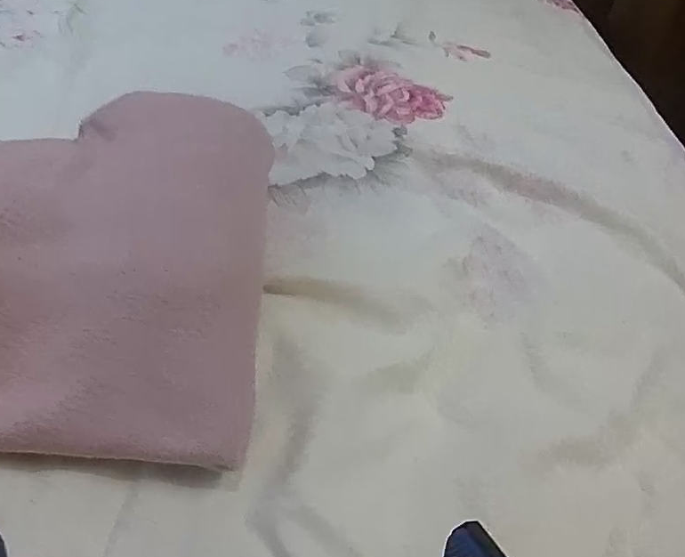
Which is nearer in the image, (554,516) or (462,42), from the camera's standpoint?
(554,516)

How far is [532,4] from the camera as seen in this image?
87.0 cm

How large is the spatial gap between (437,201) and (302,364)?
0.659ft

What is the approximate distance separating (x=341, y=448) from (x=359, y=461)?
0.53 inches

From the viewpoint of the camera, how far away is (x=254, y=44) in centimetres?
59.8

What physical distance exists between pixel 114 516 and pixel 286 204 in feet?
0.861

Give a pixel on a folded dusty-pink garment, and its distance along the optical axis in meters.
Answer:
[108,292], 0.293 meters

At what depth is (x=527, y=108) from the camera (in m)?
0.584

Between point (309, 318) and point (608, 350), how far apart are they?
23.5 cm

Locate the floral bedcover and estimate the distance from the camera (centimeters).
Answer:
[448, 344], 36.9 centimeters

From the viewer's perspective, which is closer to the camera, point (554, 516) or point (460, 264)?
point (554, 516)

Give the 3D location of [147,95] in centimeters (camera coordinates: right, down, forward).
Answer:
(-14.3, -14.7, 38.9)

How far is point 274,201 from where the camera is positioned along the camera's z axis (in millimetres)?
424

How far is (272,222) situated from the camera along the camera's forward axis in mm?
408

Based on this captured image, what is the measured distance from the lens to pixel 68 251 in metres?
0.301

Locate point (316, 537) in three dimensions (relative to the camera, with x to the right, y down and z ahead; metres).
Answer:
(-0.011, 0.143, 0.280)

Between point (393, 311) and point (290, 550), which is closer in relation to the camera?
point (290, 550)

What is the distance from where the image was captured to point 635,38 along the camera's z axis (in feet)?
5.642

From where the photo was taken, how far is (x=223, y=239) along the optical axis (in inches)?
12.84
